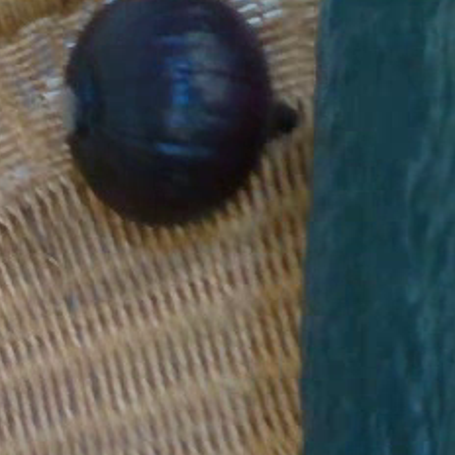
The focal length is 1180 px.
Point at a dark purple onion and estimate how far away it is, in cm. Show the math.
Pixel: (177, 112)
Opposite edges: (88, 181), (246, 23)
Apparent span = √((246 - 88)² + (181 - 23)²) = 223 px
True span ≈ 7.6 cm
Distance from the camera = focal length × true span / apparent span = 1180 × 7.6 / 223 = 40.2 cm
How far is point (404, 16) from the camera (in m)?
0.182
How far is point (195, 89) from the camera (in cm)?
39.1
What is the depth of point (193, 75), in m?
0.391
